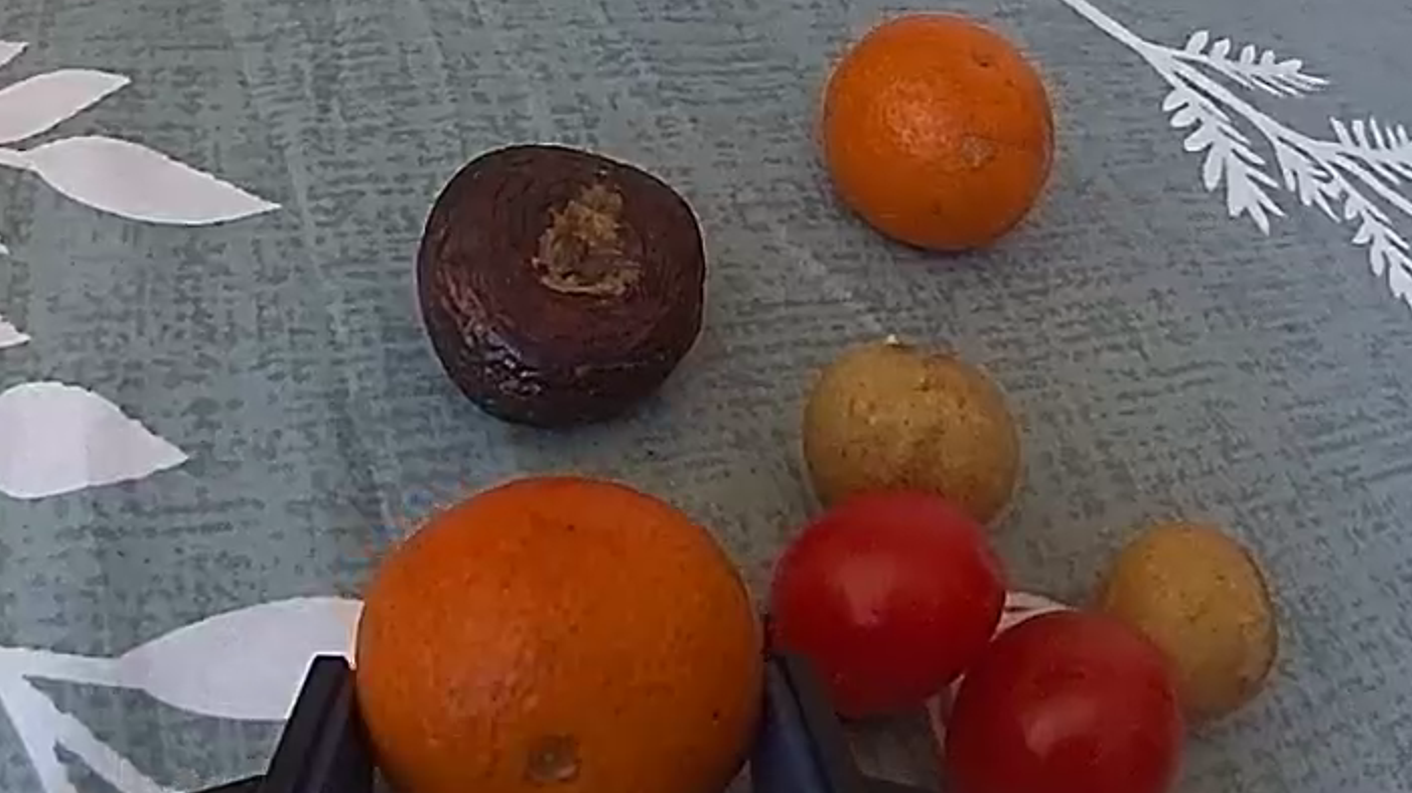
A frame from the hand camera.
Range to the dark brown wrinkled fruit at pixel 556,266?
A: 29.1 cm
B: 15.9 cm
B
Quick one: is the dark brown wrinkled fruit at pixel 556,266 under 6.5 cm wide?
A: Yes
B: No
A
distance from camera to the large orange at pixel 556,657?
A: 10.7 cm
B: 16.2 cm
A
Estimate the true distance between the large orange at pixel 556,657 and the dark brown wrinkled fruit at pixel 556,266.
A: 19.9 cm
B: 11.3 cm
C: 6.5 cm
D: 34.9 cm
C
